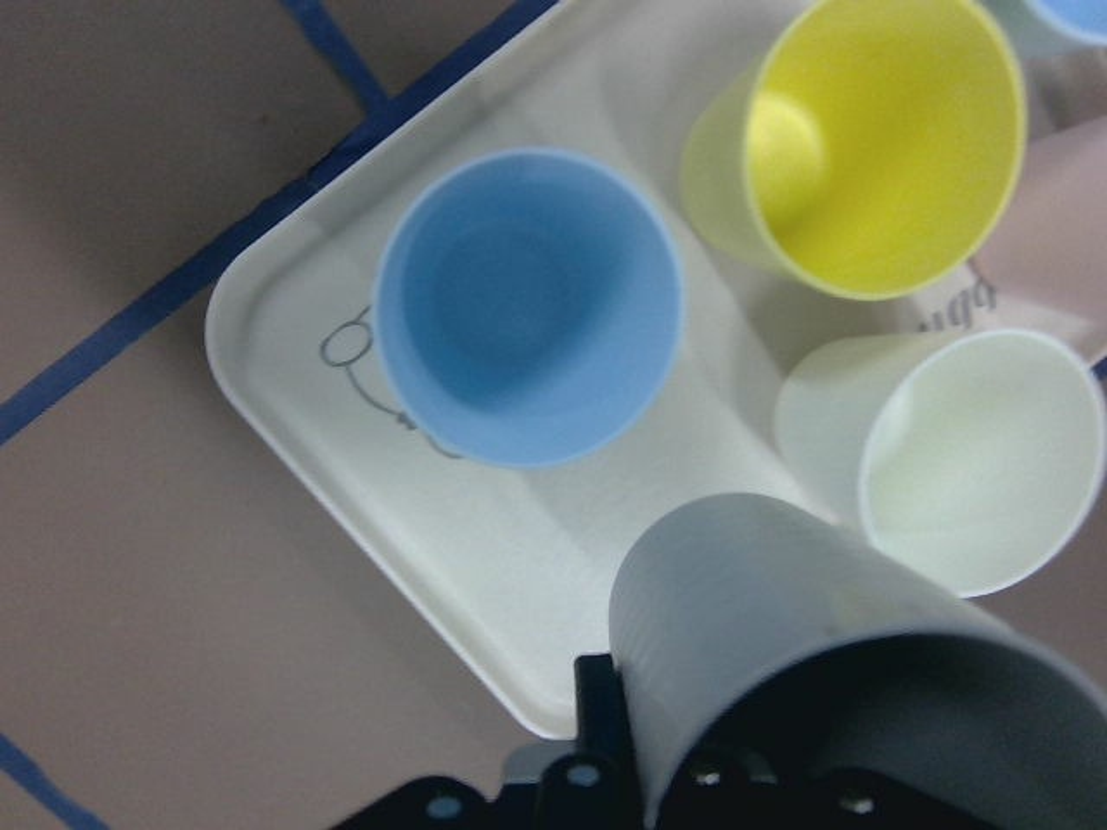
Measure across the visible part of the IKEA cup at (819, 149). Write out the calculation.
Actual size ~ 10.4 cm
Endpoints: (684, 149), (1023, 149)
Size in the image = 1023 - 684 = 339 px
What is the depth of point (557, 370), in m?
0.281
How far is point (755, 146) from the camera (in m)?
0.289
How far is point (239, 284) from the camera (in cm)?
26.7
